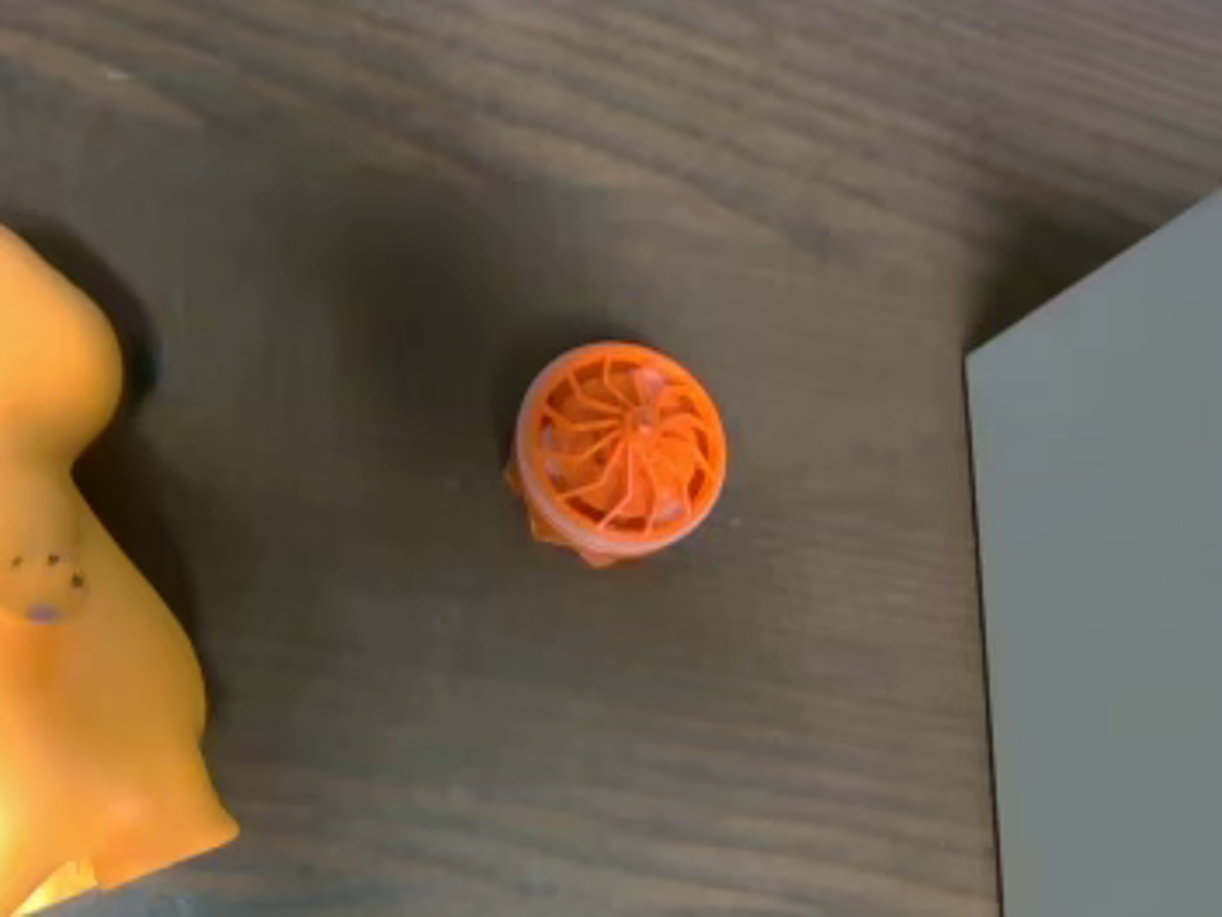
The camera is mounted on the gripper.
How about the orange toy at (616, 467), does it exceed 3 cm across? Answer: Yes
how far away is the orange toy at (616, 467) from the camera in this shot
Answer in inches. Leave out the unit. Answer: 10.5
